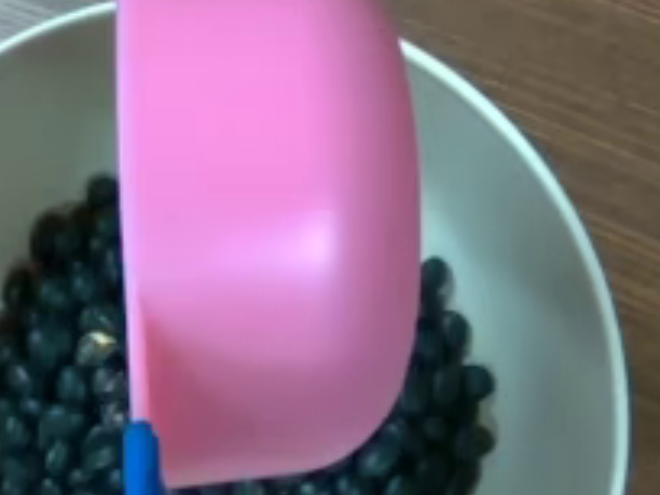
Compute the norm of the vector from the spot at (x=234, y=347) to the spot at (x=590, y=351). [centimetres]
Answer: ~10.8 cm.
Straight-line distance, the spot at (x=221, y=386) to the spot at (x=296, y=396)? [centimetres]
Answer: ~0.9 cm.
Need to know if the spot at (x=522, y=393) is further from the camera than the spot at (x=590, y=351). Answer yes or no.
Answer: Yes.
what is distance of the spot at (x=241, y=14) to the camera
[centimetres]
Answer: ~11.8 cm.
